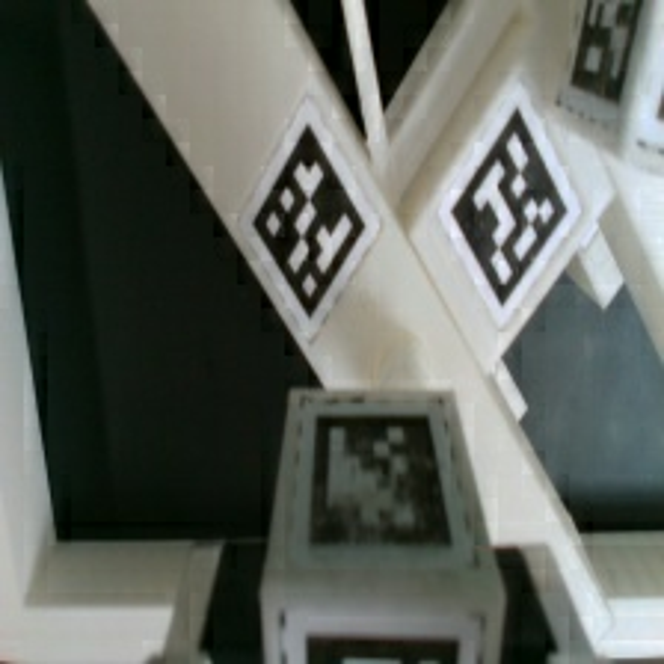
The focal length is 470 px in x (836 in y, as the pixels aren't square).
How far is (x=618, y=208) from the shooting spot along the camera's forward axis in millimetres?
123

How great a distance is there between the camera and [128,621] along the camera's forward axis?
9.55 inches

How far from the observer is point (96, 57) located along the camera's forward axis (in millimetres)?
203

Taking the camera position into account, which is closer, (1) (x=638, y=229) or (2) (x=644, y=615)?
(1) (x=638, y=229)

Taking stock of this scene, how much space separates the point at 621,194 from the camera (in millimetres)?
117

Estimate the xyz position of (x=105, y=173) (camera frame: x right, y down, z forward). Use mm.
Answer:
(-105, -39, 213)

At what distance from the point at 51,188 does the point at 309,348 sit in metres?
0.15

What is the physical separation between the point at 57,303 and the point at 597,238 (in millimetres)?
246

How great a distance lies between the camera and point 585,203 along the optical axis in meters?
0.12

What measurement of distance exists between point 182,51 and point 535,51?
0.09 metres

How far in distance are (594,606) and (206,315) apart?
17.2 centimetres

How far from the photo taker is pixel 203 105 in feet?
0.38

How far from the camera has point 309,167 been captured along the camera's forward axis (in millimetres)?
119

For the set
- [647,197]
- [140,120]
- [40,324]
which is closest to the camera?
[647,197]

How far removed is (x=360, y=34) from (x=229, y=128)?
36 millimetres

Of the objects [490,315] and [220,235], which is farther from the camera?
[220,235]

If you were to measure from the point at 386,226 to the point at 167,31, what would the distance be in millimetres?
60

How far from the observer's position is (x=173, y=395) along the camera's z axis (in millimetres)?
236

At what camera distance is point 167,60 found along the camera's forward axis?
114 millimetres

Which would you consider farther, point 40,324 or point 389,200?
point 40,324

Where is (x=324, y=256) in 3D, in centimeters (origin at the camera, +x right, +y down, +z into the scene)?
(-0.3, -1.0, 12.3)

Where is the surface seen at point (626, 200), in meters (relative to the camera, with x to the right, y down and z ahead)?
(0.072, -0.018, 0.117)

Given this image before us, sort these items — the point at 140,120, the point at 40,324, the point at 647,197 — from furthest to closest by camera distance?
the point at 40,324 > the point at 140,120 > the point at 647,197
